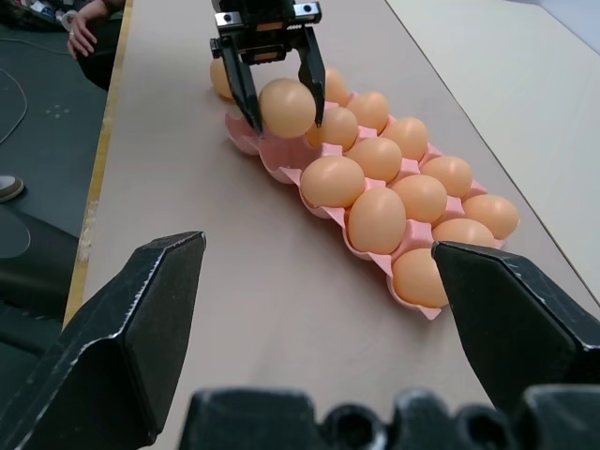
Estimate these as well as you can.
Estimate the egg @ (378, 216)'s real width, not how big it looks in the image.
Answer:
Approx. 3.8 cm.
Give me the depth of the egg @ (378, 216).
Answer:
Approx. 24.3 cm.
